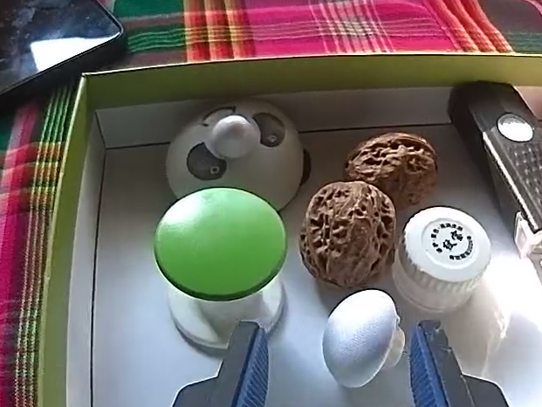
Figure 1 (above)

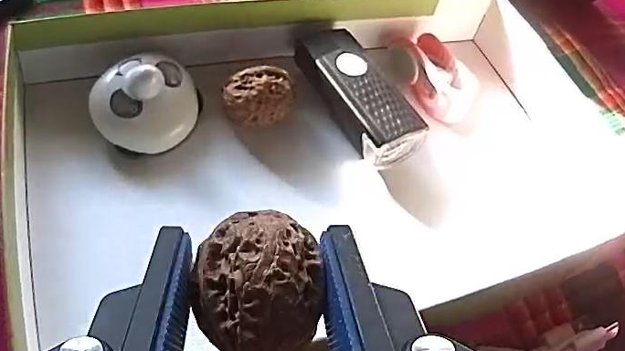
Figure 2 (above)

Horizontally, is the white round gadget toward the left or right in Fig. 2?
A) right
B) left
B
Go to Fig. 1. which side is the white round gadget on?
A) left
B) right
B
